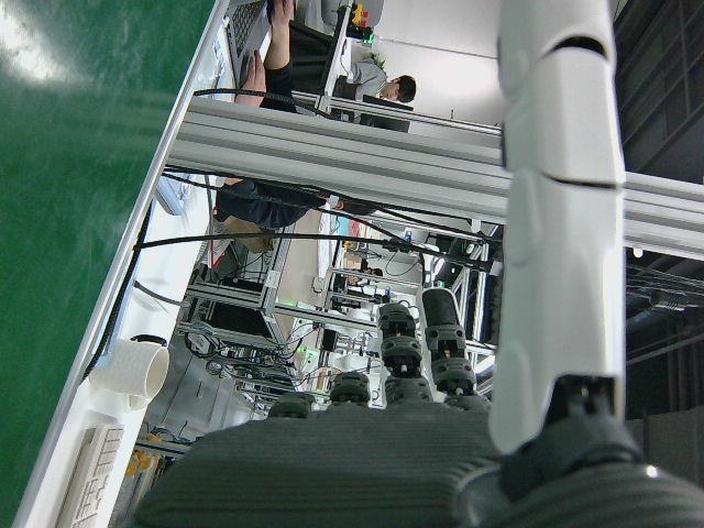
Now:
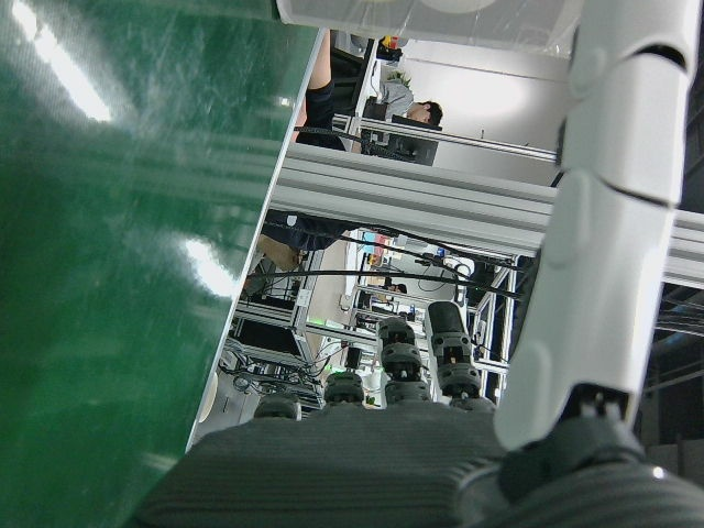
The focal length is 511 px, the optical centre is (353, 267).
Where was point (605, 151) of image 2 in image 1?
moved
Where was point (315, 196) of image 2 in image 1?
[246, 157]
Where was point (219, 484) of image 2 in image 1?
on the gripper
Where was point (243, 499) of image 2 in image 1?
on the gripper
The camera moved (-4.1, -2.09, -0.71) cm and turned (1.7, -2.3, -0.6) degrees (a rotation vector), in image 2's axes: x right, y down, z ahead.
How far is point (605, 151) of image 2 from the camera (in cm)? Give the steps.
In image 1: it moved, so can't triangulate
Depth ≈ 8.8 cm
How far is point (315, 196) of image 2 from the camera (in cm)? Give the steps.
In image 1: (246, 157)
Lens distortion: small
Corrected for the turn = (246, 157) rotated by (-1.7, 2.3, 0.6) degrees = (269, 173)
Parallax in x = 269 − 315 = -46 px
Pixels from centre = 269 − 353 = -84 px
Depth = (focal length × move right − pixels from centre × move ahead) / parallax = (511 × (-4.1) − (-84) × (-0.71)) / (-46) = (-2095.1 − 59.64) / (-46) = -2154.74 / (-46) = 46.8 cm
